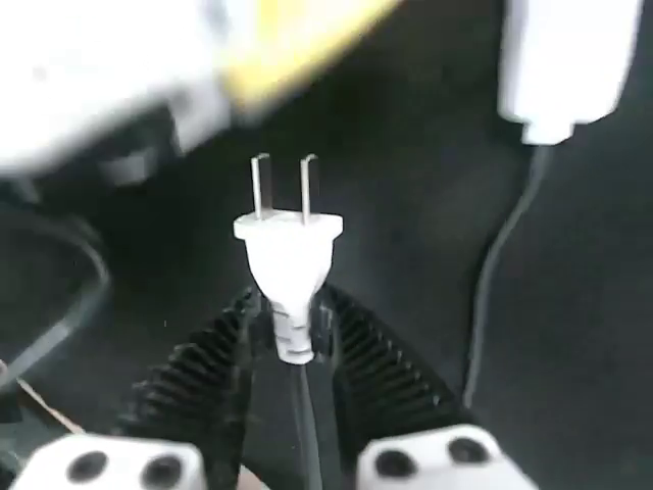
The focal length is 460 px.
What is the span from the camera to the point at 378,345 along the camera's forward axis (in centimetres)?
10.7

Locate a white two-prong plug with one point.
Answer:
[288, 246]

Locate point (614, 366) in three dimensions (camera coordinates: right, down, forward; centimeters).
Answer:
(12.8, 5.6, 20.2)

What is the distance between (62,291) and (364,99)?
141mm

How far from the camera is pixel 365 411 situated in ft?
0.29

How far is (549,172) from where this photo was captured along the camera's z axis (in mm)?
169

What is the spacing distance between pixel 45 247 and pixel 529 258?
0.19 meters

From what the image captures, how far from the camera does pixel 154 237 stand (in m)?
0.18

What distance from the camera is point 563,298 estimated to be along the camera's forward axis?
0.620ft

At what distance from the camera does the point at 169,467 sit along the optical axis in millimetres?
76

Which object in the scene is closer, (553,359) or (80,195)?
(80,195)

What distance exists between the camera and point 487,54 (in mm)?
154

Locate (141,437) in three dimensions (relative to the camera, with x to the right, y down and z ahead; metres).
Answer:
(-0.032, 0.035, 0.083)

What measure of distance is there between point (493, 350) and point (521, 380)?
0.070 feet

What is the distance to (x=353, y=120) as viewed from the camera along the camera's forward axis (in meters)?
0.16

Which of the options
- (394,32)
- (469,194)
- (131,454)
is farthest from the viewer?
(469,194)

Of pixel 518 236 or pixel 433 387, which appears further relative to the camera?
pixel 518 236

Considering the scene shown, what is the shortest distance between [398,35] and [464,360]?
0.441 feet
